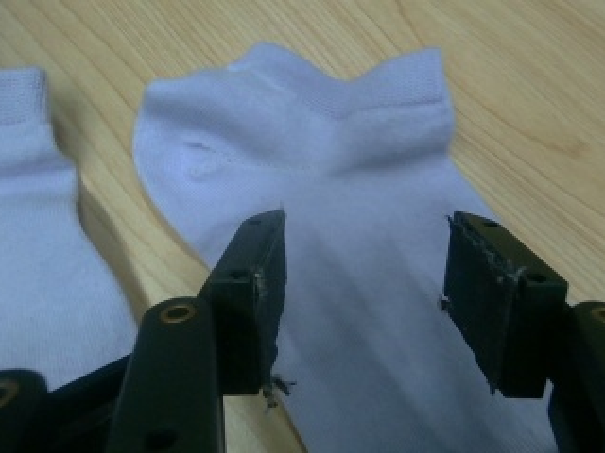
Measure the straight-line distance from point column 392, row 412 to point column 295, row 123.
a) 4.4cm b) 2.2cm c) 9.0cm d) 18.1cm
c
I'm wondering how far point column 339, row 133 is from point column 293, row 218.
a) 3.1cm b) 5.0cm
a
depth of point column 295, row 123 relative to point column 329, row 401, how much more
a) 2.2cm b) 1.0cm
a
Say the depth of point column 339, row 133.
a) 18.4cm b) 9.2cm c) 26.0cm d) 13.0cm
d
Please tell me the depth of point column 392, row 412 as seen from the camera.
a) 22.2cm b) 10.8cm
b
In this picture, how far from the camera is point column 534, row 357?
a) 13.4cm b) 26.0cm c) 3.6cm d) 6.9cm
d
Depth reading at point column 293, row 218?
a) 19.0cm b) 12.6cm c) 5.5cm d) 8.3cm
b
